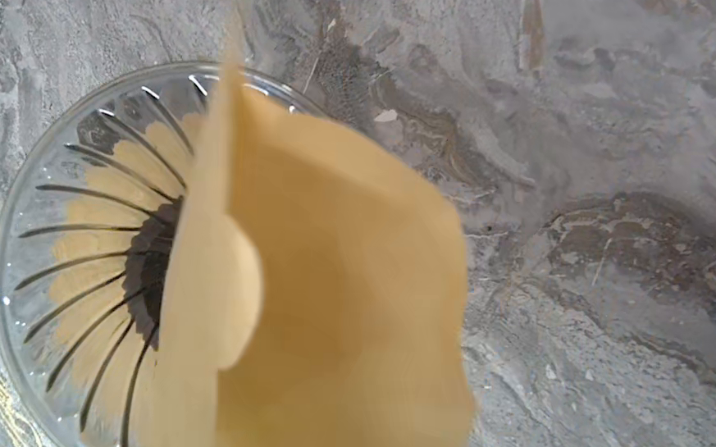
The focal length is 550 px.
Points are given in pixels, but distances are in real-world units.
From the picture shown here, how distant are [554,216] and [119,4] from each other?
0.284 meters

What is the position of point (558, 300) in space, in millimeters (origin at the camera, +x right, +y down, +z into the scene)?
(102, 40, 346)

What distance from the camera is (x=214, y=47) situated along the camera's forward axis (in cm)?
33.1

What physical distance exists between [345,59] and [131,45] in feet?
0.434

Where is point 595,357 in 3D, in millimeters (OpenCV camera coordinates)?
(119, 68, 345)

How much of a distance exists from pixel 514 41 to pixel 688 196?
0.121 metres

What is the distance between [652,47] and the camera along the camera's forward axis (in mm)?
374

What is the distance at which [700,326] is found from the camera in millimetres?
357

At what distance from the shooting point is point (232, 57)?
316 millimetres

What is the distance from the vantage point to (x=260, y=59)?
0.334 meters

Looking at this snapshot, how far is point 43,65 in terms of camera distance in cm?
31.0

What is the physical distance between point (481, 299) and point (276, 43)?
0.183 m

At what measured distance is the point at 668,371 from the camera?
0.351 m

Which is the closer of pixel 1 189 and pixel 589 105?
pixel 1 189

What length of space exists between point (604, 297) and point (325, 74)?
192mm

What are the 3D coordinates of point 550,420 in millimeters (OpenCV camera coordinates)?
(96, 99, 337)

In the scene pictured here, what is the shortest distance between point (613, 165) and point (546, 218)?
0.046m

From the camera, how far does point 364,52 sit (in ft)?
1.136

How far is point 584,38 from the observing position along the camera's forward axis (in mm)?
369

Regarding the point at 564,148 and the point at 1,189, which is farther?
the point at 564,148
